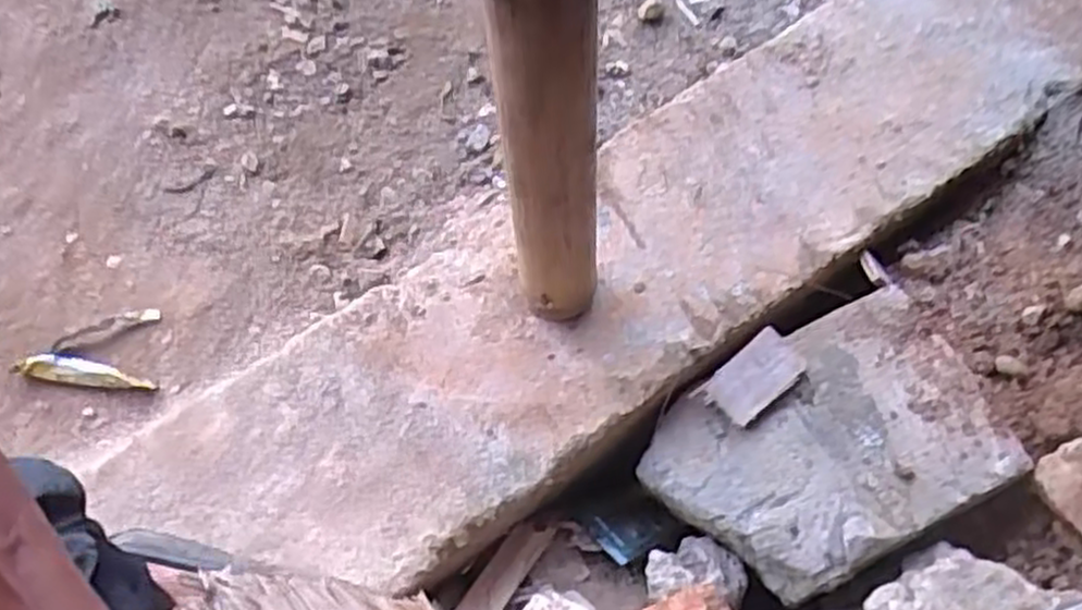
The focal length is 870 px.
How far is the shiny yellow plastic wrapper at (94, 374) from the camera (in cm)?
79.2
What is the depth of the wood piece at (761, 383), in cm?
77.0
